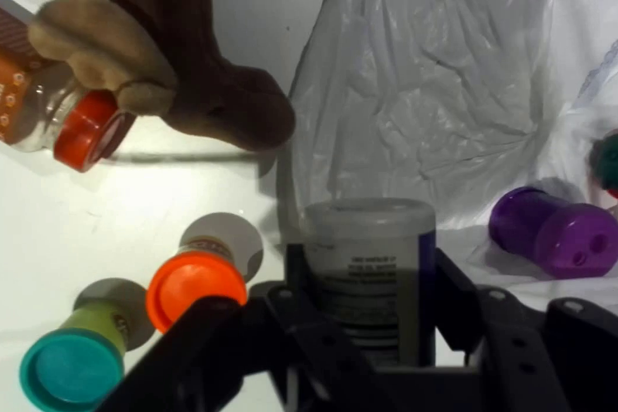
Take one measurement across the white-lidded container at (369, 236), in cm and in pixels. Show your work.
Physical span ≈ 3.8 cm
Edges: (314, 281), (433, 281)
Span in pixels = 433 − 314 = 119 px
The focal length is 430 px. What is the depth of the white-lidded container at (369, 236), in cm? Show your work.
Depth = focal length × physical span ÷ span in pixels = 430 × 3.8 ÷ 119 = 13.7 cm
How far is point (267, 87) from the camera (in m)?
0.203
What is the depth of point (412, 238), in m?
0.132
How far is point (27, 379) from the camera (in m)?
0.220
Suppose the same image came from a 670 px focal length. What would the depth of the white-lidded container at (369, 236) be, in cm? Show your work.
Depth = focal length × physical span ÷ span in pixels = 670 × 3.8 ÷ 119 = 21.4 cm
